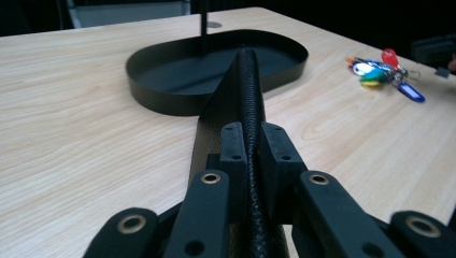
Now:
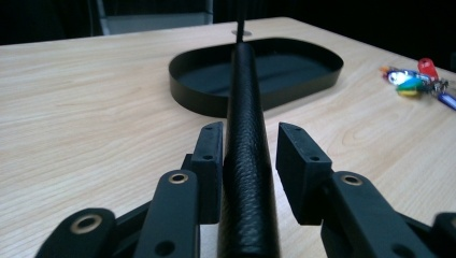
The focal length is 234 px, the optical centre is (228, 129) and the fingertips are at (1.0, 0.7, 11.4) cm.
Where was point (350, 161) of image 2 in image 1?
[306, 156]
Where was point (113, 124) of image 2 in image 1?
[65, 127]
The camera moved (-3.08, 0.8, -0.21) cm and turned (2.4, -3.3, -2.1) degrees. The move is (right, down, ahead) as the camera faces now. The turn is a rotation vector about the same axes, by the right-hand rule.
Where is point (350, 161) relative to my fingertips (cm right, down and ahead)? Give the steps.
Same point in image 1: (306, 156)
Lens distortion: small
Without the rotation = (306, 156) rotated by (-2.4, 3.3, 2.1) degrees = (321, 170)
Parallax in x = 321 − 350 = -29 px
Pixels from centre = 321 − 228 = 93 px
Depth = (focal length × move right − pixels from centre × move ahead) ÷ parallax = (234 × (-3.08) − 93 × (-0.21)) ÷ (-29) = (-720.72 − (-19.53)) ÷ (-29) = -701.19 ÷ (-29) = 24.2 cm
Right of the camera = (x − centre x) × depth ÷ focal length = (350 − 228) × 24.2 ÷ 234 = 12.6 cm
Down from the camera = (y − centre y) × depth ÷ focal length = (161 − 129) × 24.2 ÷ 234 = 3.3 cm
Offset = (right, down, depth) − fingertips = (12.6, 3.3, 24.2) − (1.0, 0.7, 11.4) = (11.6, 2.6, 12.8) cm
Between the fingers? no
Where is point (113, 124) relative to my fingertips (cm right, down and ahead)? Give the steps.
Same point in image 1: (65, 127)
Lens distortion: small
Without the rotation = (65, 127) rotated by (-2.4, 3.3, 2.1) degrees = (84, 131)
Parallax in x = 84 − 113 = -29 px
Pixels from centre = 84 − 228 = -144 px
Depth = (focal length × move right − pixels from centre × move ahead) ÷ parallax = (234 × (-3.08) − (-144) × (-0.21)) ÷ (-29) = (-720.72 − 30.24) ÷ (-29) = -750.96 ÷ (-29) = 25.9 cm
Right of the camera = (x − centre x) × depth ÷ focal length = (113 − 228) × 25.9 ÷ 234 = -12.7 cm
Down from the camera = (y − centre y) × depth ÷ focal length = (124 − 129) × 25.9 ÷ 234 = -0.6 cm
Offset = (right, down, depth) − fingertips = (-12.7, -0.6, 25.9) − (1.0, 0.7, 11.4) = (-13.7, -1.3, 14.5) cm
Between the fingers? no
